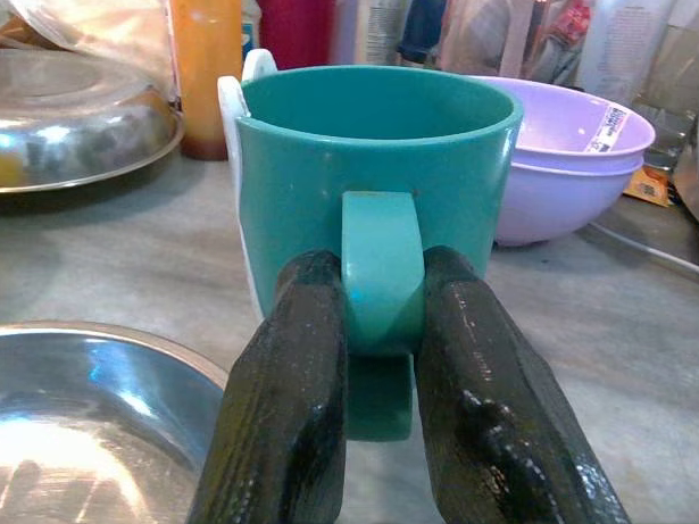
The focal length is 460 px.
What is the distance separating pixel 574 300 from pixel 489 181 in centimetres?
15.7

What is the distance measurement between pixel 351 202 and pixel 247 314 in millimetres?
130

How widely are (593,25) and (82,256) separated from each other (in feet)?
1.399

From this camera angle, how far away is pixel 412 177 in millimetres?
93

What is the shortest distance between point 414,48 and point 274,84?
0.369 m

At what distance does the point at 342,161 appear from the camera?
92mm

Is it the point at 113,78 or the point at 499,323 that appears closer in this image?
the point at 499,323

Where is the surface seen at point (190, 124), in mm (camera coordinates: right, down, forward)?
(-116, -101, 336)

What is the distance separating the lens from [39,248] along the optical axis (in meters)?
0.238

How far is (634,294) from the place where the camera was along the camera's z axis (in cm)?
24.7

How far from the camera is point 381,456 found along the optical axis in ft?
0.497

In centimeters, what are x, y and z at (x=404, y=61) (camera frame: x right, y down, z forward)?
(6.0, -21.8, 49.9)

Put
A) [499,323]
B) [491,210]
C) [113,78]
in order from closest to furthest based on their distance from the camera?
[499,323] → [491,210] → [113,78]

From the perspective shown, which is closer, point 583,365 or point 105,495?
point 105,495

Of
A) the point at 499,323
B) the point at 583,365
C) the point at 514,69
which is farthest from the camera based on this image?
the point at 514,69

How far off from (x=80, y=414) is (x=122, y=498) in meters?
0.028

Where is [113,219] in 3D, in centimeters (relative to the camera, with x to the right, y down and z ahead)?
(-13.7, -2.5, 26.8)

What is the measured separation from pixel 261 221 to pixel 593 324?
7.09 inches

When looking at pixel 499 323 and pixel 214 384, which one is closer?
pixel 499 323

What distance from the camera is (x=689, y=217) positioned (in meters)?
0.338

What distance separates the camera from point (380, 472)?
0.482 feet

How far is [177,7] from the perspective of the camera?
0.303m

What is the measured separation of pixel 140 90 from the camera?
0.292 meters
